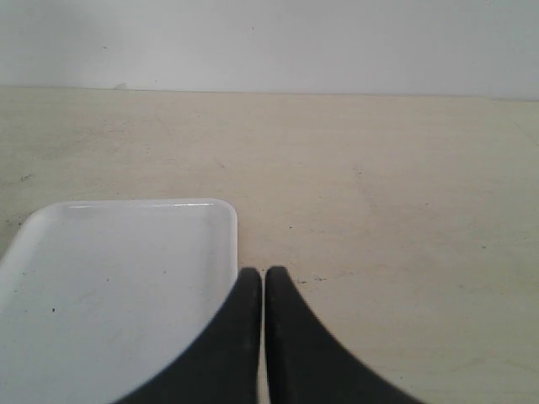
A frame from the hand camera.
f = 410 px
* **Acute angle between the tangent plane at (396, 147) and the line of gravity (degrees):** 90
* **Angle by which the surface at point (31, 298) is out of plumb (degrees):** 89
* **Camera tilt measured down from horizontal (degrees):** 38
